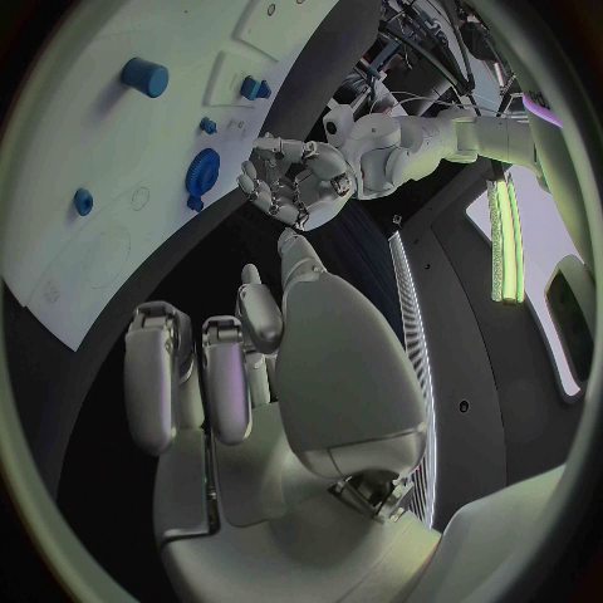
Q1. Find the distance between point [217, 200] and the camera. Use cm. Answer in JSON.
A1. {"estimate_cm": 31.9}

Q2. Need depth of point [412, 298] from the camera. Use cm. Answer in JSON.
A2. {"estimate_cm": 190.2}

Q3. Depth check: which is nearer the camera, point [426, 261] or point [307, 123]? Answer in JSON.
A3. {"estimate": "point [307, 123]"}

